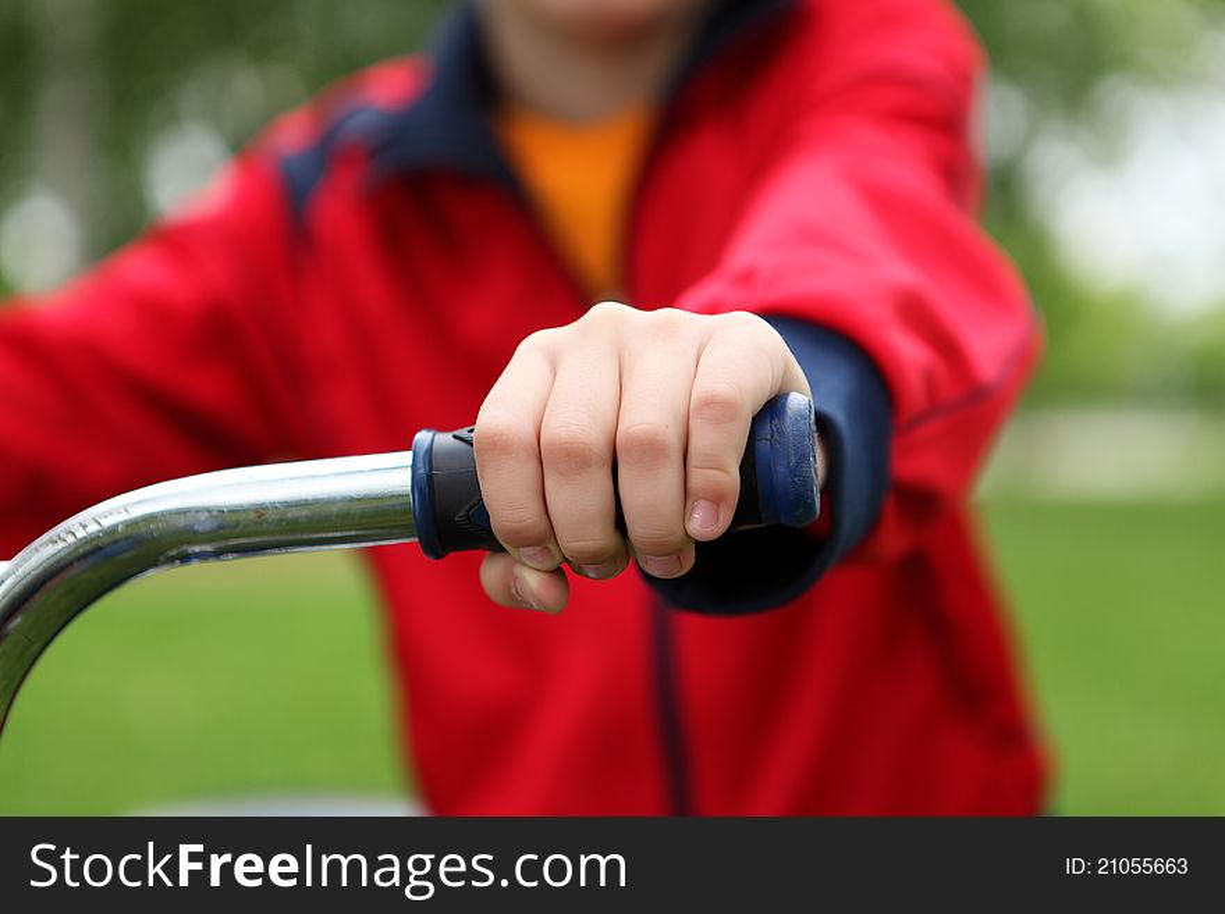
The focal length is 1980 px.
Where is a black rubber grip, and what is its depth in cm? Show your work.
Pixel: (755, 505)
Opposite edges: (412, 500), (816, 463)
Apparent size = sqrt((816 - 412)^2 + (500 - 463)^2) = 406 px
Real size ≈ 10.5 cm
Distance = focal length * real size / apparent size = 1980 * 10.5 / 406 = 51.2 cm
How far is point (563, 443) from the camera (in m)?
0.502
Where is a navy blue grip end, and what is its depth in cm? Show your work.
Pixel: (787, 462)
Opposite edges: (784, 394), (789, 526)
Apparent size = sqrt((789 - 784)^2 + (526 - 394)^2) = 132 px
Real size ≈ 3.4 cm
Distance = focal length * real size / apparent size = 1980 * 3.4 / 132 = 51.0 cm
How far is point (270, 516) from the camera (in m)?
0.524
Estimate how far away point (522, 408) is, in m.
0.512
